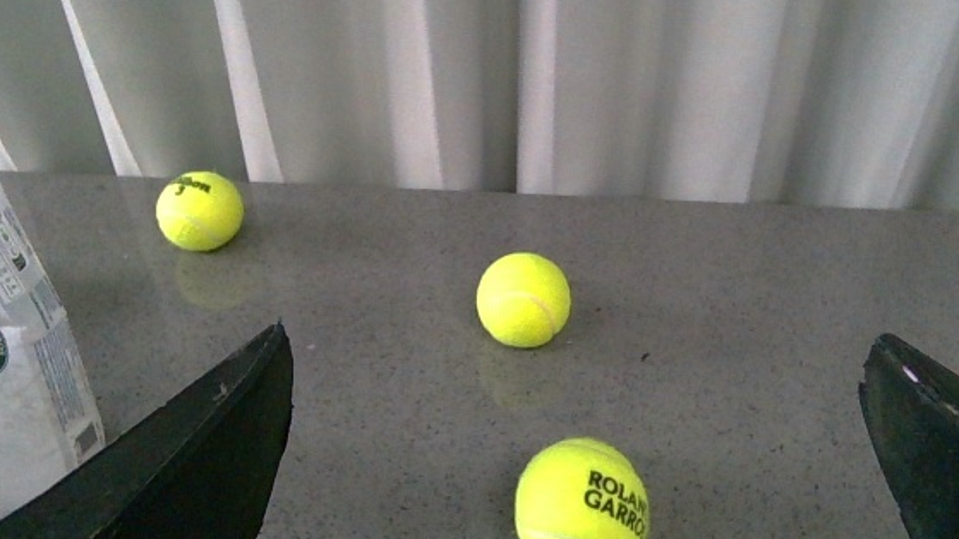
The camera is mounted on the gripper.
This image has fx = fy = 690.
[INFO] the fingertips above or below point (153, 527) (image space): above
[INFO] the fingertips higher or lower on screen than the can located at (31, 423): higher
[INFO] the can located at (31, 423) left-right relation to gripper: left
